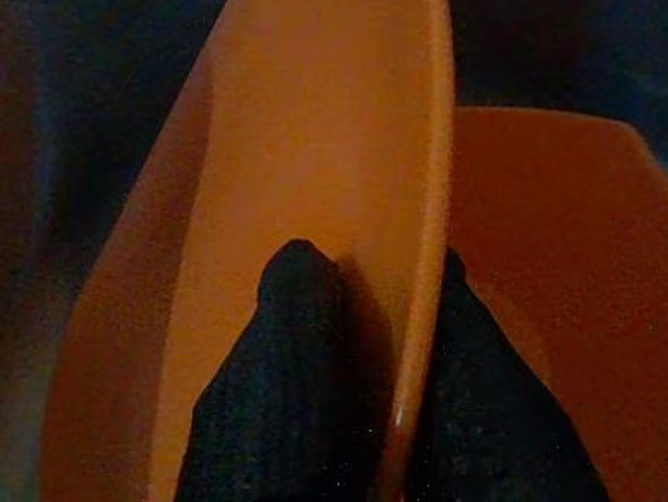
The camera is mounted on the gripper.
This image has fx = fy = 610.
At which pixel can you see an orange plate, and how far away, in centimeters?

(290,145), 13 centimeters

Can you tell how far the spot at (323,131) is from the camera, in centimeters? Reply in plain English.

The spot at (323,131) is at a depth of 12 centimeters.

